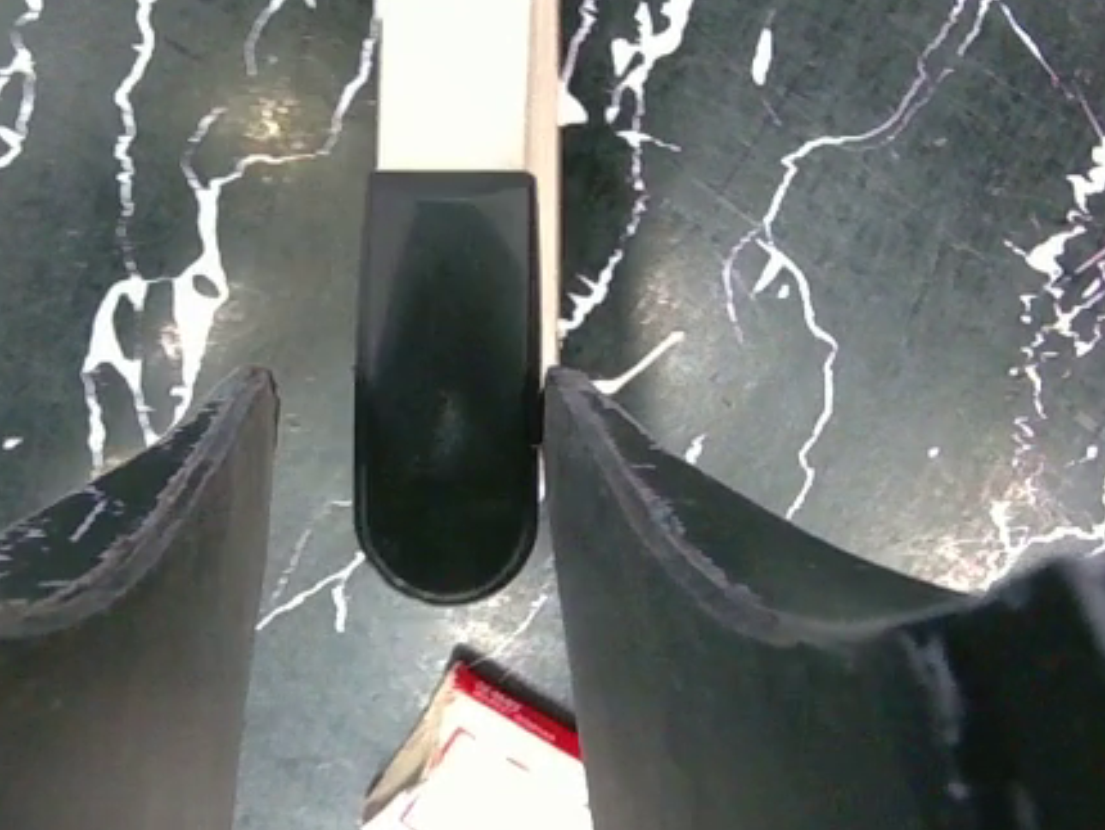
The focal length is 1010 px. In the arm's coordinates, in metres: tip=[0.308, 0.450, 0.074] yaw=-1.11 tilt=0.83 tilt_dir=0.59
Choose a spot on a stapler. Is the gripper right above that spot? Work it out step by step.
Stapler: at (466, 158)
Going straight down, the gripper lands at: (412, 401)
Gap right in the image ≈ 0.008 m
Gap up in the image ≈ 0.035 m
Image right, in the arm's axes = (cos(yaw), sin(yaw)) = (cos(-1.11), sin(-1.11)) = (0.445, -0.896)
Image up, in the arm's axes = (-sin(yaw), cos(yaw)) = (0.896, 0.445)
Move = gap right × image right + gap up × image up = 0.008 × (0.445, -0.896) + 0.035 × (0.896, 0.445) = (0.035, 0.008) m
Target = tip + move = (0.308, 0.450) + (0.035, 0.008) = (0.343, 0.458) m
Distance to move = √(0.035² + 0.008²) = 0.036 m
Lined up (within 0.02 m)? 0.036 ≥ 0.02, so no
